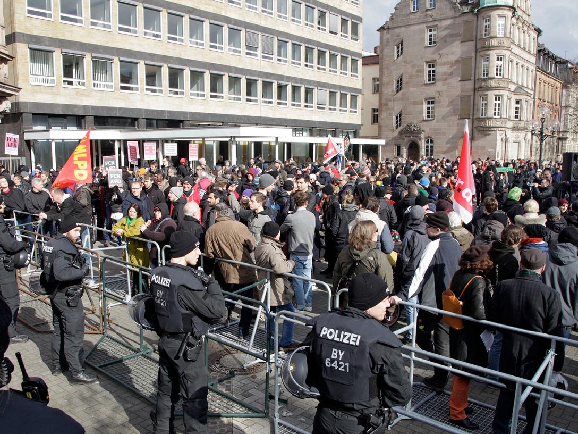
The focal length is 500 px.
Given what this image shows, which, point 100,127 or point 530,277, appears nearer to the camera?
point 530,277

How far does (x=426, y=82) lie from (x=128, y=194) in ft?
157

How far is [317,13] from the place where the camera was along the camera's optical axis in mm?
42039

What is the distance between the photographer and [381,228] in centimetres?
743

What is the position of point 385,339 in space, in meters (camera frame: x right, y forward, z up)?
(0.59, 3.06, -0.74)

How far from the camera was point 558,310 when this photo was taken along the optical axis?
430 cm

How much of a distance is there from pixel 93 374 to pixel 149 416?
4.37 ft

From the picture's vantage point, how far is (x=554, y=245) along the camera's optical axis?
6.03 meters

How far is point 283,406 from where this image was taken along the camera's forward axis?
5.34 metres

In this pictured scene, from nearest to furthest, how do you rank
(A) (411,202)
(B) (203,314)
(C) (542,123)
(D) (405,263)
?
(B) (203,314)
(D) (405,263)
(A) (411,202)
(C) (542,123)

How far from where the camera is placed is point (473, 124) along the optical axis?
168 feet

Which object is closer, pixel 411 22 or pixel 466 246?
pixel 466 246

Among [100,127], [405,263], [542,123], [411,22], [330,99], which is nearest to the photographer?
[405,263]

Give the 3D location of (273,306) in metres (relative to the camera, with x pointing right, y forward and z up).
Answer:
(-0.20, 6.56, -1.16)

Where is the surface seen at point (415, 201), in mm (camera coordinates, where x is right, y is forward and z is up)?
(2220, 8835, 274)

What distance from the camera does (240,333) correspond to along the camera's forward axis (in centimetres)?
636

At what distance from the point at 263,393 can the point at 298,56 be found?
38295mm

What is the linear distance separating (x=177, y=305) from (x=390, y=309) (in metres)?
2.06

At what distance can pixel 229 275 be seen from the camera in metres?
6.97

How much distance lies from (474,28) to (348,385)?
5462 centimetres

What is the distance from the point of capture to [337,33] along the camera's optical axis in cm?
4445

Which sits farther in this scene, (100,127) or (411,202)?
(100,127)

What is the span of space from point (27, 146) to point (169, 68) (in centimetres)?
1031
